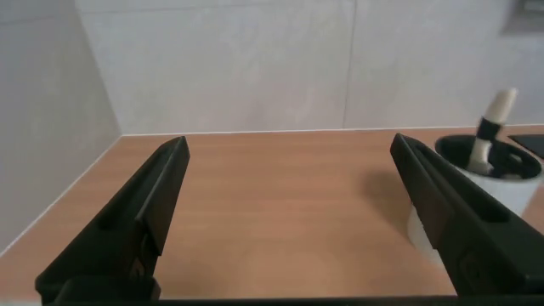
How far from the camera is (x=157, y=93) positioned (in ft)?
2.88

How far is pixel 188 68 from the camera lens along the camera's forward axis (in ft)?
2.74

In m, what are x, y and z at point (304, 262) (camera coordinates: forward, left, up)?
(0.510, -0.064, -0.196)

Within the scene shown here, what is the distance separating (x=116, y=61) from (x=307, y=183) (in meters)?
0.68

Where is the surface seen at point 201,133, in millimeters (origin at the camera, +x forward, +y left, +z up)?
(943, 235, 80)

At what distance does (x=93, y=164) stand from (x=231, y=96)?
1.577 feet

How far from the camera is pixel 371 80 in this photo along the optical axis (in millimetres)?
859

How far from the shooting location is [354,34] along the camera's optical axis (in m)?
0.78

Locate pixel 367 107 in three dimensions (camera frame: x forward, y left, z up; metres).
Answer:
(0.912, -0.326, 0.166)

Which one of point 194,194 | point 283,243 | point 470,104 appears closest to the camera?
point 283,243

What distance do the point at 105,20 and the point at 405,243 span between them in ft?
3.10

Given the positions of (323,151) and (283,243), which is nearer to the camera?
(283,243)

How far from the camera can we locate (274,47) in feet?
2.62

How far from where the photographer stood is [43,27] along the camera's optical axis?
2.218ft

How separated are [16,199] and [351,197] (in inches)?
30.29

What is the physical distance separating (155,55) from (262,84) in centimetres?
33.1

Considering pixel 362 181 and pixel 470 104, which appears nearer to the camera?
pixel 362 181

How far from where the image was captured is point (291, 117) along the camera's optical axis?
933mm

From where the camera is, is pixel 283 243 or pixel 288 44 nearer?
pixel 283 243

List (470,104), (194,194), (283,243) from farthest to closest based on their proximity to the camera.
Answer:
(470,104) → (194,194) → (283,243)

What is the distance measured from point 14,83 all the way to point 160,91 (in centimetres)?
35.2

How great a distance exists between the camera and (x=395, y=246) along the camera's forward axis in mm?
533

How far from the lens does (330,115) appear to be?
929 mm
